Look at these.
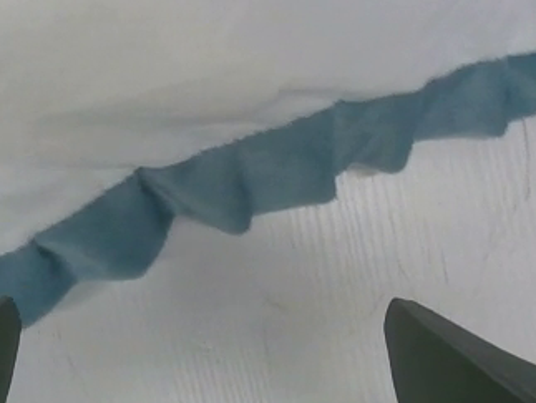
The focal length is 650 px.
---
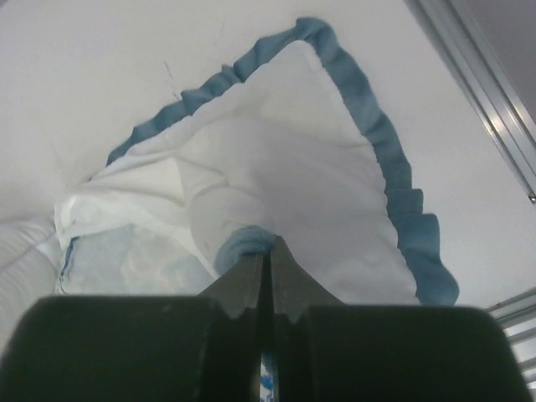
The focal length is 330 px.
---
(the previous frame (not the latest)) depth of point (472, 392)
It's 105 millimetres away.
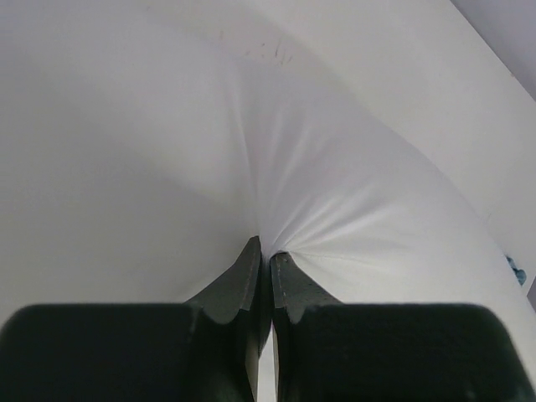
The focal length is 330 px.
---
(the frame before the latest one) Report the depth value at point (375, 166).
It's about 373 millimetres away.
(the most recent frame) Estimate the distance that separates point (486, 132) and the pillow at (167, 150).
Looks like 574 millimetres.
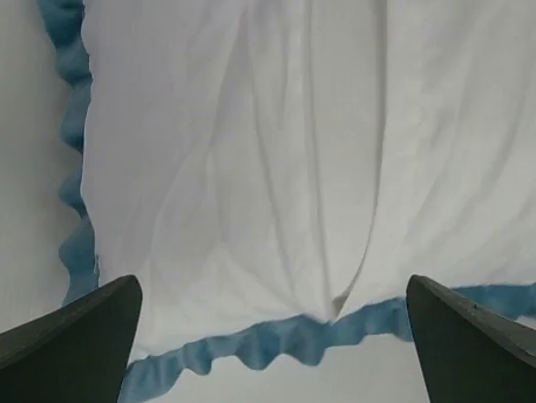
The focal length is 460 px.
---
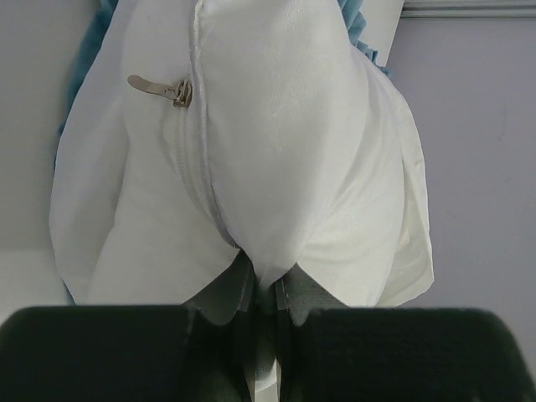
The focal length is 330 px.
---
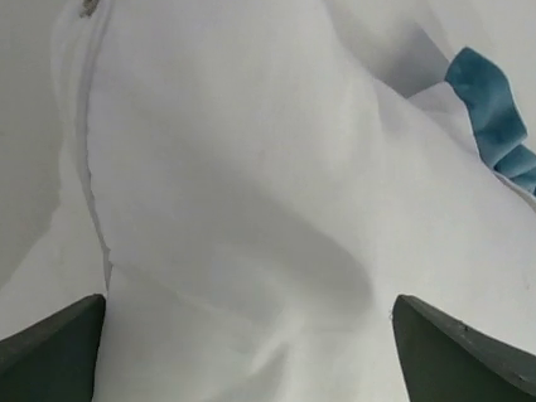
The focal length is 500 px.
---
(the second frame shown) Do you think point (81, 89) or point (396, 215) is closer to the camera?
Point (396, 215) is in front.
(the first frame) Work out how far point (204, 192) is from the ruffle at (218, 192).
About 6 millimetres, straight-line.
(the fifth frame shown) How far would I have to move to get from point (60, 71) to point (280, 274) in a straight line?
The distance is about 203 millimetres.
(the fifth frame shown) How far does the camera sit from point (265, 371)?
The camera is 110 millimetres from point (265, 371).
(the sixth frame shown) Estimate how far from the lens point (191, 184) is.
Point (191, 184) sits about 157 millimetres away.
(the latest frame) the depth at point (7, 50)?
Looks like 258 millimetres.
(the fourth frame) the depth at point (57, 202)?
Close to 387 millimetres.
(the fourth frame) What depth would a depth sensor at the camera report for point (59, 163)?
About 385 millimetres.
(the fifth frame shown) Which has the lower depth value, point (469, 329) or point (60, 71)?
Should be point (469, 329).
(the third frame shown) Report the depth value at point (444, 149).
Its depth is about 559 millimetres.
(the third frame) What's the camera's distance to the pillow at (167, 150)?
Its depth is about 356 millimetres.
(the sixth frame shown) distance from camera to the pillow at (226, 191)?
163 millimetres, roughly.
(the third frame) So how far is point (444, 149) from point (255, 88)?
Close to 363 millimetres.
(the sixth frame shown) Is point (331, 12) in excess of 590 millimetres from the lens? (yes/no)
No.
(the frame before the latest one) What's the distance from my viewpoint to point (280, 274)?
It's roughly 103 millimetres from the lens.
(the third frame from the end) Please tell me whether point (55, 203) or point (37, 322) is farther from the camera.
Looks like point (55, 203).
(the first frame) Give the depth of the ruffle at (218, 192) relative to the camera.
Looks like 299 millimetres.
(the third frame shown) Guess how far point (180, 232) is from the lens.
Around 373 millimetres.
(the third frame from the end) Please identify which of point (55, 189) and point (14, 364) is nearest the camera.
Looks like point (14, 364).
